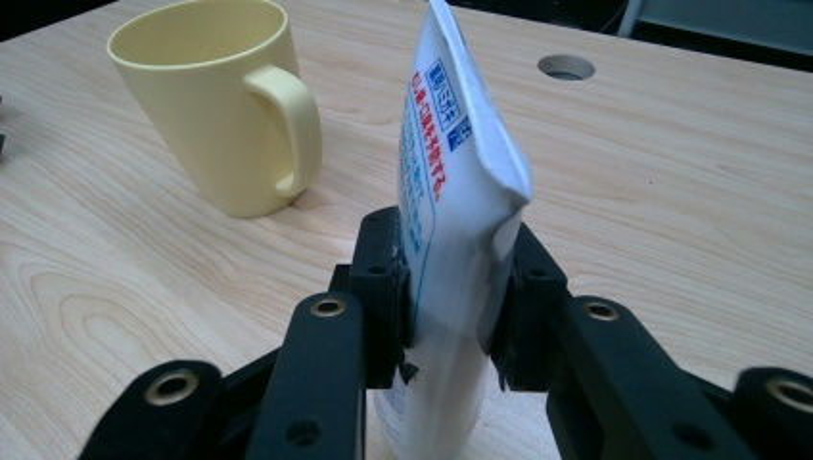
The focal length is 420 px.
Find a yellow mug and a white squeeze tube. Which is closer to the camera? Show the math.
Yellow mug: at (234, 112), depth: about 19.4 cm
White squeeze tube: at (464, 181), depth: about 6.3 cm
Depths: 6.3 < 19.4
Answer: white squeeze tube
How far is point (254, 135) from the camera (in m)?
0.21
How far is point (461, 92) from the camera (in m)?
0.07
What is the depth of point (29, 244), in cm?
24.6
